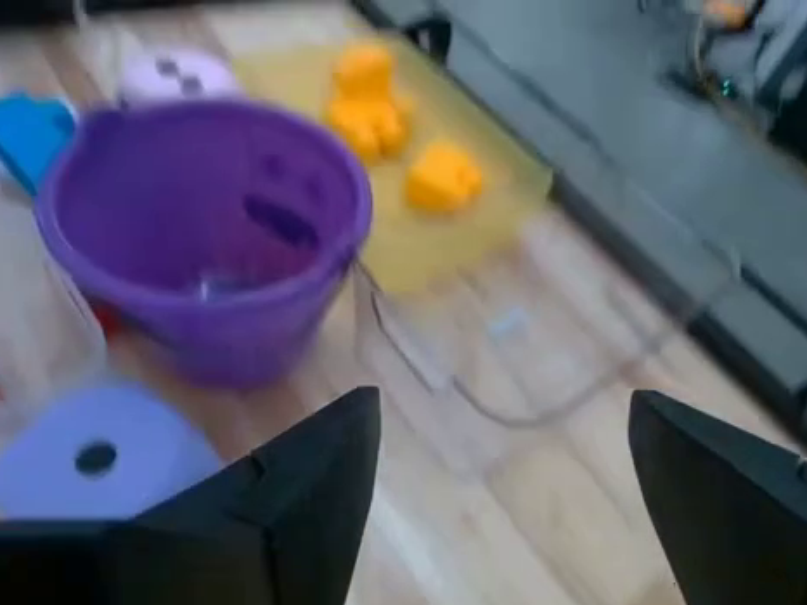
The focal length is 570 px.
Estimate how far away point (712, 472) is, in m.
0.077
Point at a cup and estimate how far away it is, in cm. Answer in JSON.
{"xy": [213, 227], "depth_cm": 39.8}
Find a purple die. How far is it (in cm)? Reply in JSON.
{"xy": [92, 453], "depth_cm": 25.9}
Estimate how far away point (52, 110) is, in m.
0.419
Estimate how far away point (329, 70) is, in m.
0.562
